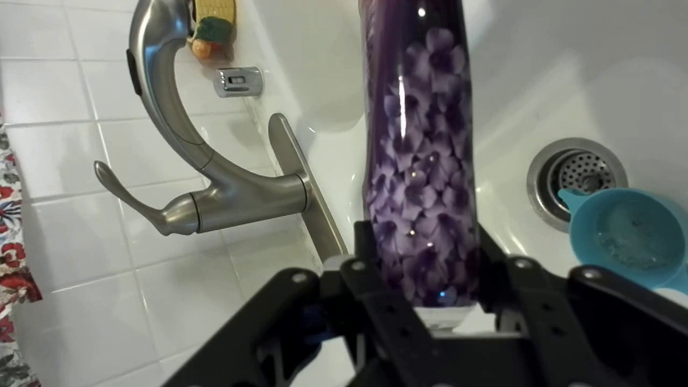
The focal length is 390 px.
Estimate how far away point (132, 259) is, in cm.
46.9
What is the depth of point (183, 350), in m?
0.45
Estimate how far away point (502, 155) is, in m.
0.50
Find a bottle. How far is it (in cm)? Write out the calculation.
Location: (421, 162)
Edges: (366, 156), (471, 150)
Size in pixels = sqrt((471 - 366)**2 + (156 - 150)**2) = 105 px
Physical size ~ 3.7 cm
Depth = focal length * physical size / size in pixels = 390 * 3.7 / 105 = 13.7 cm
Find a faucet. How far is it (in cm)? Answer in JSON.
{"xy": [247, 201], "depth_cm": 47.9}
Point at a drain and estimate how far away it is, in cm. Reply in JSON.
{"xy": [574, 174], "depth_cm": 42.8}
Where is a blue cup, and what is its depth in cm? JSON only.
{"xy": [626, 234], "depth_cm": 38.1}
